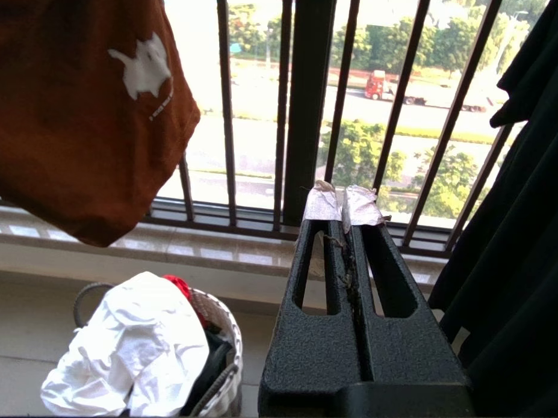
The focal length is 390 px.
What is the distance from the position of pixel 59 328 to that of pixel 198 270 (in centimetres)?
53.2

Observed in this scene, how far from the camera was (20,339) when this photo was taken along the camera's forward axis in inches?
51.50

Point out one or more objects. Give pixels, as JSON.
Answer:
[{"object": "laundry basket", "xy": [225, 331]}, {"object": "garment", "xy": [58, 113]}]

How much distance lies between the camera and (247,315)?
1362 mm

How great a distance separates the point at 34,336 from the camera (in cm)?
131.5

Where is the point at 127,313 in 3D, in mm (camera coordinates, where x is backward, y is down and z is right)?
(-656, 171, -247)

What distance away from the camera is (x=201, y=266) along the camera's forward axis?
1213 mm

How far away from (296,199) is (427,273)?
445 mm

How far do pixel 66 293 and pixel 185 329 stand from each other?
3.247 feet

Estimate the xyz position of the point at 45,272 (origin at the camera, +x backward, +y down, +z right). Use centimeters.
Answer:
(-138.4, 21.9, -79.5)

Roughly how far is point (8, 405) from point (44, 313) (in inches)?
12.05

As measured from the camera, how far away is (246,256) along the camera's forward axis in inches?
46.91

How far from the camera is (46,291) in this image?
1441 mm

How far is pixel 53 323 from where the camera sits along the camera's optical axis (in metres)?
1.352

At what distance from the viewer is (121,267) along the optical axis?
1.287m
